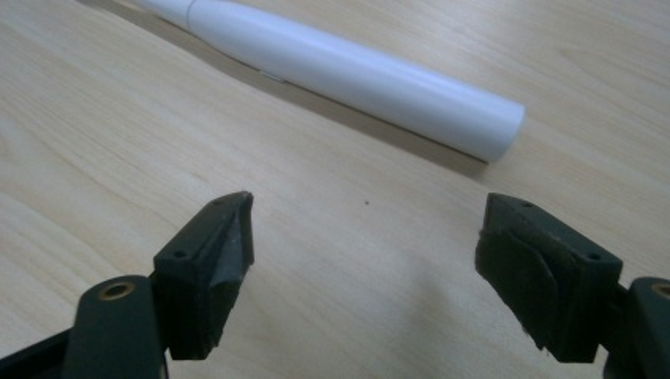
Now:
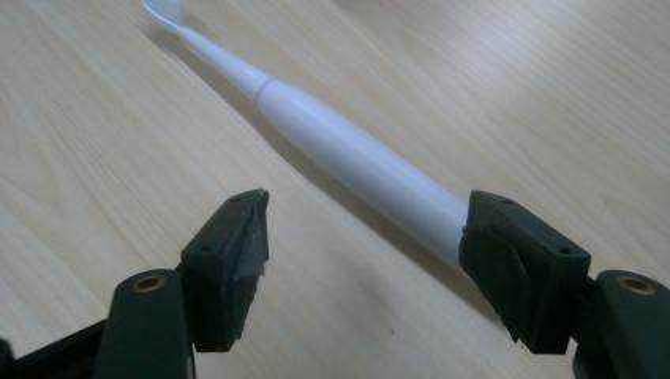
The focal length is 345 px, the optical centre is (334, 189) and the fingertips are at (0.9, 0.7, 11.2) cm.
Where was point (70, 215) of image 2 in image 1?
[20, 162]
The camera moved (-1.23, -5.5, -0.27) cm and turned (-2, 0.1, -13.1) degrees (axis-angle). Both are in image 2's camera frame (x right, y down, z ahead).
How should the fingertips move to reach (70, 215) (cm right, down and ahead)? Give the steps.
In image 1: (20, 162)
Lens distortion: small
Corrected for the turn = (20, 162) rotated by (2, -0.1, 13.1) degrees = (33, 79)
Parallax in y = 79 - 215 = -136 px
Pixels from centre = 79 - 189 = -110 px
Depth = (focal length * move down - pixels from centre * move ahead) / parallax = (345 * (-5.5) - (-110) * (-0.27)) / (-136) = (-1897.5 - 29.7) / (-136) = -1927.2 / (-136) = 14.2 cm
Right of the camera = (x - centre x) * depth / focal length = (70 - 334) * 14.2 / 345 = -10.9 cm
Down from the camera = (y - centre y) * depth / focal length = (215 - 189) * 14.2 / 345 = 1.1 cm
Offset = (right, down, depth) - fingertips = (-10.9, 1.1, 14.2) - (0.9, 0.7, 11.2) = (-11.8, 0.4, 3.0) cm
Between the fingers? no
